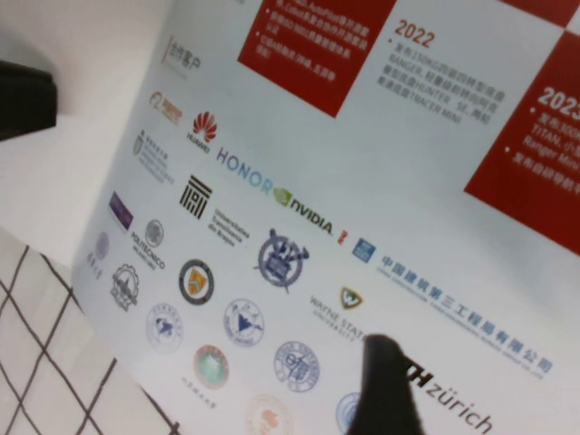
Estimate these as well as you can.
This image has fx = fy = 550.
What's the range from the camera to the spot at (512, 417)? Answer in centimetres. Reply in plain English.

I'd say 16.3 centimetres.

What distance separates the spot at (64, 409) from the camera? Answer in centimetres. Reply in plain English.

Looks like 29.0 centimetres.

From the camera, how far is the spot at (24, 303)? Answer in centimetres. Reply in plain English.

Looks like 30.9 centimetres.

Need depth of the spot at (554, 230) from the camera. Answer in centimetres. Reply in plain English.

Looks like 15.5 centimetres.

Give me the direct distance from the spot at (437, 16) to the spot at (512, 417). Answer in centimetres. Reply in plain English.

They're about 12.3 centimetres apart.

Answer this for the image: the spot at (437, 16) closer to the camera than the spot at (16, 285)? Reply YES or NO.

YES.

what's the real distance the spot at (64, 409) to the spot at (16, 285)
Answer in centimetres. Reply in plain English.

They're about 7.7 centimetres apart.

